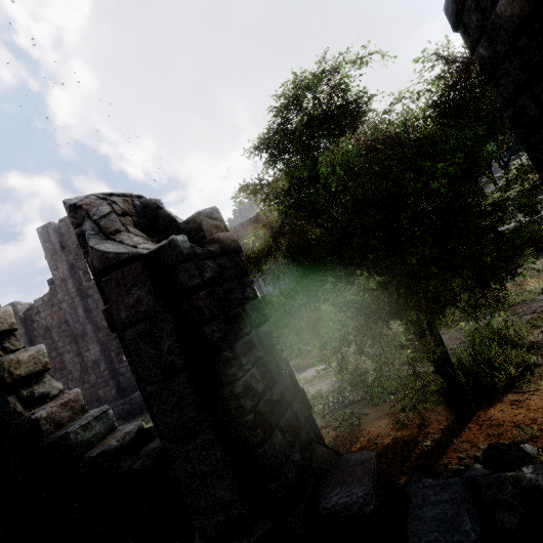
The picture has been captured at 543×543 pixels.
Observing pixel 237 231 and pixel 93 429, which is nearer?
pixel 93 429

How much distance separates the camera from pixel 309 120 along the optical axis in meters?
5.27

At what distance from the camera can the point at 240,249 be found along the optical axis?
14.9 feet

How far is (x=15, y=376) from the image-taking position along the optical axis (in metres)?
5.30

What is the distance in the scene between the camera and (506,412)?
677 centimetres

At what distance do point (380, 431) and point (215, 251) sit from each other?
6460 mm

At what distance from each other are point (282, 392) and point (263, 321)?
0.90 metres

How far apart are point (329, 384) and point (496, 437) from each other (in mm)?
5866

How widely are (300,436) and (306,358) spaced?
13009 mm

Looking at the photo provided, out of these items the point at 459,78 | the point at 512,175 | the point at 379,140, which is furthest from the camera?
the point at 512,175

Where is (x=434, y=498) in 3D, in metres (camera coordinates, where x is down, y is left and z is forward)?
(2.31, -1.67, 3.52)

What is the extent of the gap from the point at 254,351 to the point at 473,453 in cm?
498

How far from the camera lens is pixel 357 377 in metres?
10.8

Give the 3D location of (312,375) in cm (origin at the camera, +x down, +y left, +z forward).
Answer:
(415, -166, 1348)

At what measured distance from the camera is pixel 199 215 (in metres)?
4.46

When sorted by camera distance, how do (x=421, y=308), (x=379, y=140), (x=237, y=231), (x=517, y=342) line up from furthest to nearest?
(x=237, y=231) → (x=517, y=342) → (x=421, y=308) → (x=379, y=140)

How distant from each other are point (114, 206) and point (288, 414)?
3.43 meters

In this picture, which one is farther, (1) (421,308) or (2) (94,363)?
(2) (94,363)

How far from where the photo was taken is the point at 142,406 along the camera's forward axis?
1991 centimetres

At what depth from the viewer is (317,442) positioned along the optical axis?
164 inches

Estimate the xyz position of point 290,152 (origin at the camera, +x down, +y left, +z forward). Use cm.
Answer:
(-235, -37, 630)

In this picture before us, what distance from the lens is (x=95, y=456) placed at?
4574mm

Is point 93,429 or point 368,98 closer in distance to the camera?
point 93,429
